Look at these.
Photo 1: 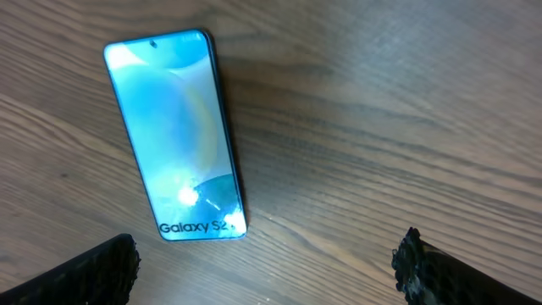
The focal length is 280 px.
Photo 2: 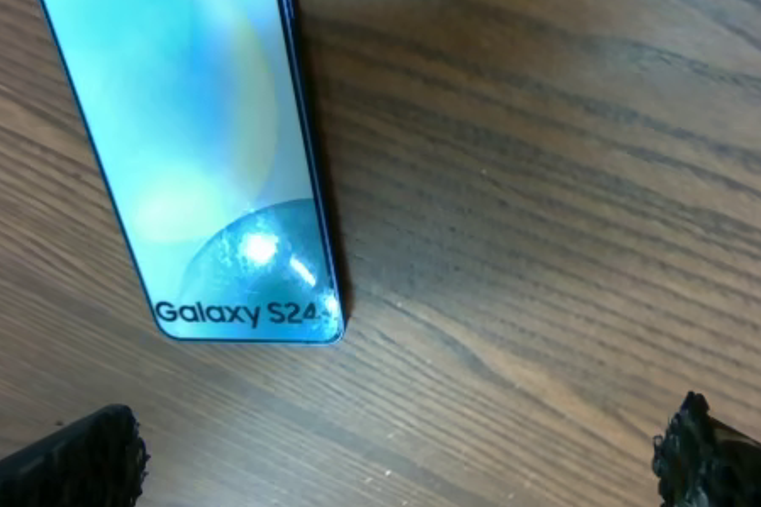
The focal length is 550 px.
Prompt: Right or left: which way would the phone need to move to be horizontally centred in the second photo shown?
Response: Right

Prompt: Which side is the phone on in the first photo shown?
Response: Left

